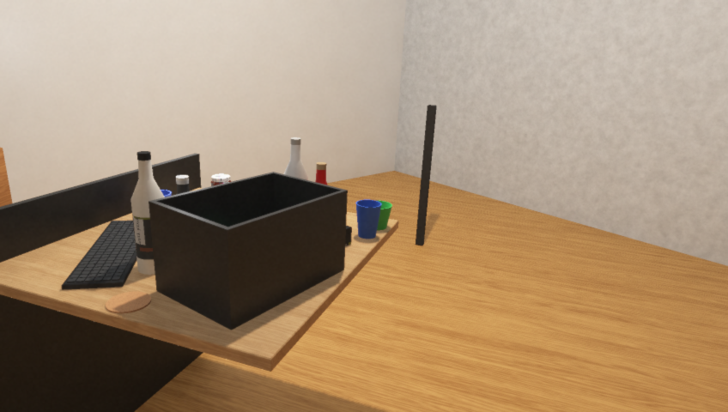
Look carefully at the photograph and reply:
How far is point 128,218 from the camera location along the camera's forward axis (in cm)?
159.7

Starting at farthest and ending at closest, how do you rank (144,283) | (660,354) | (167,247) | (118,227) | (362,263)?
(660,354), (118,227), (362,263), (144,283), (167,247)

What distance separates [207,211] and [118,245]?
0.332 metres

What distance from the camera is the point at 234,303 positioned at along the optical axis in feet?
3.295

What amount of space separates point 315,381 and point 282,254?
1.101 metres

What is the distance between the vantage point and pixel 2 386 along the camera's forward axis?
130.7 cm

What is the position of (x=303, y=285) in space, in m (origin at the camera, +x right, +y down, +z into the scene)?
(-0.144, 0.189, 1.179)

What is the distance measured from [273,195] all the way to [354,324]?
1.231 meters

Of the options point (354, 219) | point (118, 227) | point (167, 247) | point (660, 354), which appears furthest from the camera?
point (660, 354)

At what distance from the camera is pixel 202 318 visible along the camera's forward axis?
1.049 m

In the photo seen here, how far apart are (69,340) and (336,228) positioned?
921 mm

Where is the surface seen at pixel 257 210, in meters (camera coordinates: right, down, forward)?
(-0.290, 0.013, 1.351)

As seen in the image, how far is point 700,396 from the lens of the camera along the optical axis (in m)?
2.037

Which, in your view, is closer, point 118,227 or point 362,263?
point 362,263

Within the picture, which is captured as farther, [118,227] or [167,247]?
[118,227]

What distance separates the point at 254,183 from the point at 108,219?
57.5 centimetres

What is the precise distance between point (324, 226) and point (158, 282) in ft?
1.320

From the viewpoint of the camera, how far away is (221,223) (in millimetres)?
1256

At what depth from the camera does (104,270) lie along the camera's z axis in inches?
47.28

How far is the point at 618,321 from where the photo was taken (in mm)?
2591

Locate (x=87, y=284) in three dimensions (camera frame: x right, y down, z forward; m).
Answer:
(-0.638, 0.182, 1.143)

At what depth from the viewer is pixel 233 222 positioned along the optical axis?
1.287 metres
